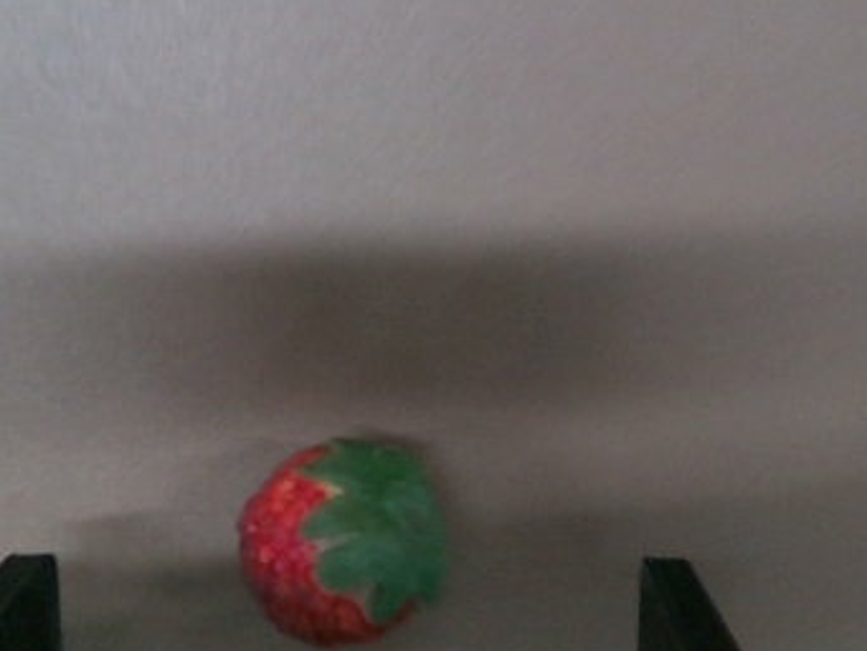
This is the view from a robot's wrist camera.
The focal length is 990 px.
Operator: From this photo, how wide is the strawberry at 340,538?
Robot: 1.4 in
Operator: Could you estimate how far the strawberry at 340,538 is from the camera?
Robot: 6.4 in
